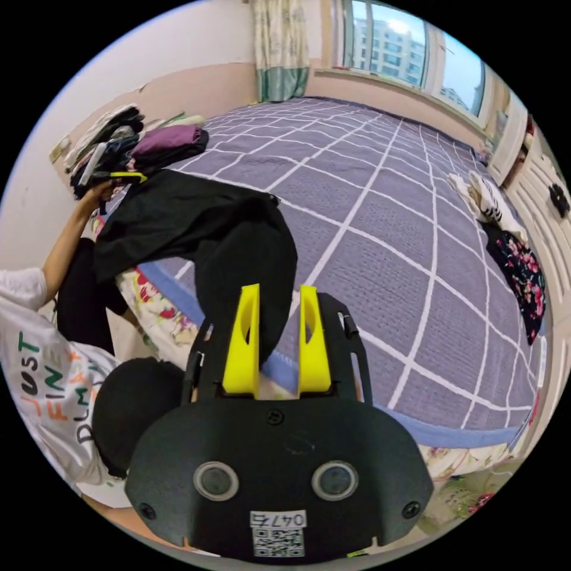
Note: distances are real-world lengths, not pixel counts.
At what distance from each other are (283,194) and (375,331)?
11.99 inches

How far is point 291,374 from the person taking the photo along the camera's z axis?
0.601 ft

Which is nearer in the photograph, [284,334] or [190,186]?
[284,334]

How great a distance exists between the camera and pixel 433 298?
0.211m

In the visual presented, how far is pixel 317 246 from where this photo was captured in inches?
10.15

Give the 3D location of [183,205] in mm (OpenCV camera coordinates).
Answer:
(-229, -184, 304)

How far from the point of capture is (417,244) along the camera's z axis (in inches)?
9.95

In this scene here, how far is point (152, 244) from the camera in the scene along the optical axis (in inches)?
10.39

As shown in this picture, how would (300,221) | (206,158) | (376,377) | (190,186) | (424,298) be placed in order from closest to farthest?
(376,377), (424,298), (300,221), (190,186), (206,158)

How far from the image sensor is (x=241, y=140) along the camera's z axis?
18.26 inches

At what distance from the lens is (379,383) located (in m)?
0.172

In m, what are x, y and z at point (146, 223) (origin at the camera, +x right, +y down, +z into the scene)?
(-0.322, -0.149, 0.286)

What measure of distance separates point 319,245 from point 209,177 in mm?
357

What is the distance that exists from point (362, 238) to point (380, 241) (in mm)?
35

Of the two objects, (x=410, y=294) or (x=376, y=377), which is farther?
(x=410, y=294)

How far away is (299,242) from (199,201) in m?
0.242

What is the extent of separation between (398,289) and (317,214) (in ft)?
0.627

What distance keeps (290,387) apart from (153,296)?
0.261 meters

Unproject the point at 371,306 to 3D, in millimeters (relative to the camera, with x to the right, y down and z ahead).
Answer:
(118, 24, 214)

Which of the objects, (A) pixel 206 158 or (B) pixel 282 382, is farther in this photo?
(A) pixel 206 158

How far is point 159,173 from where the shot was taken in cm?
36.0

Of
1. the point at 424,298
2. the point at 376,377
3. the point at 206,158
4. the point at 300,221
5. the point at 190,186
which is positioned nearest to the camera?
the point at 376,377

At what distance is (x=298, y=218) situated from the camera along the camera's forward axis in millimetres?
285
